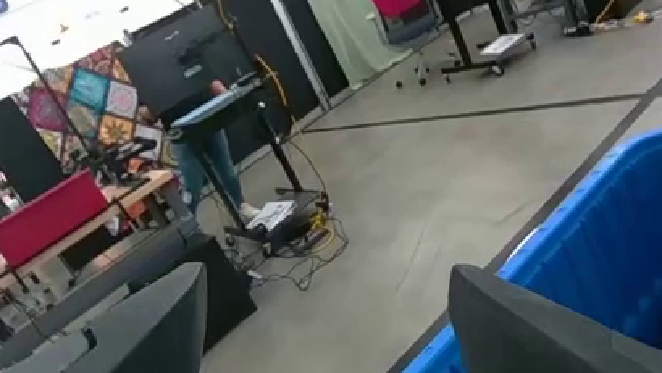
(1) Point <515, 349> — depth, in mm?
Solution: 84
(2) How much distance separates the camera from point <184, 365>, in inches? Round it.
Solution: 3
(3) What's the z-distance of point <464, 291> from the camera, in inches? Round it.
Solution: 4
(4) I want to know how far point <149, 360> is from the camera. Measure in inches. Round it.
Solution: 3
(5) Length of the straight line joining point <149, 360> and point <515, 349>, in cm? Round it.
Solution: 6
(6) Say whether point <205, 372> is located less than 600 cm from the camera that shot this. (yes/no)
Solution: Yes
